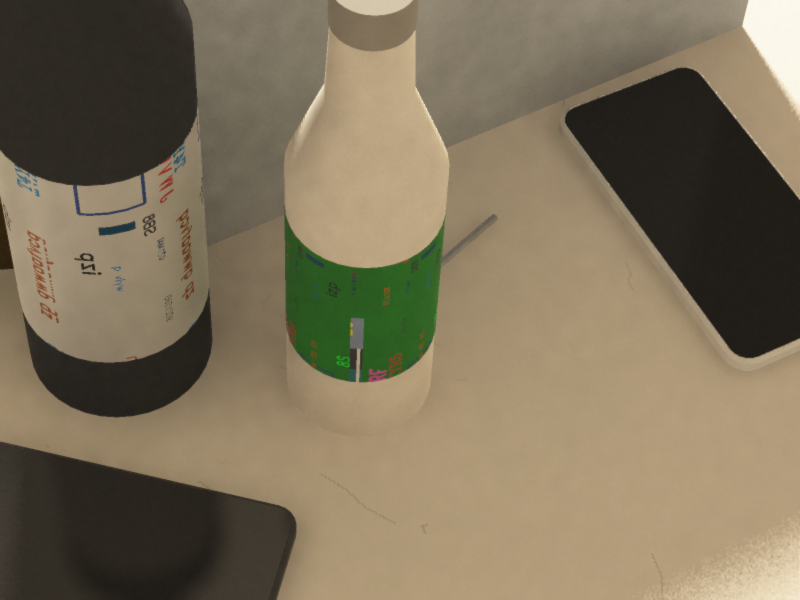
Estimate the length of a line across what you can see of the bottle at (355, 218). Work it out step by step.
True size ≈ 5.9 cm
Edge pixels: (284, 218), (444, 218)
Apparent size = 444 − 284 = 160 px
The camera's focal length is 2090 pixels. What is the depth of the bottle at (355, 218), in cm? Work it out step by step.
Depth = focal length × true size / apparent size = 2090 × 5.9 / 160 = 77.1 cm
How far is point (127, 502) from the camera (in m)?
0.820
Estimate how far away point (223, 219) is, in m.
0.896
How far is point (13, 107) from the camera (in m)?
0.707
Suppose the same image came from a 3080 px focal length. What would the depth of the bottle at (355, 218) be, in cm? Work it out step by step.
Depth = focal length × true size / apparent size = 3080 × 5.9 / 160 = 113.6 cm
